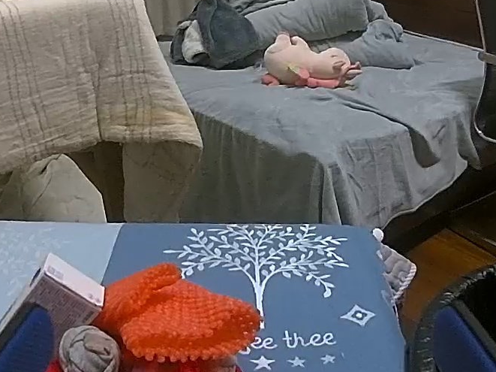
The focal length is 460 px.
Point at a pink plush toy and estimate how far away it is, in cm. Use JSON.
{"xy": [306, 61], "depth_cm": 139.1}
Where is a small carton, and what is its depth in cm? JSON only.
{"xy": [62, 294], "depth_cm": 32.3}
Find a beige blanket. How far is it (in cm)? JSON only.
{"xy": [2, 110], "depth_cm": 67.0}
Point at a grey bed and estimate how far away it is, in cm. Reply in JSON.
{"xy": [317, 125], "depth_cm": 107.4}
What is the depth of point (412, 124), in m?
1.185
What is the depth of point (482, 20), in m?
1.248
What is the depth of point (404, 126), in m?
1.162
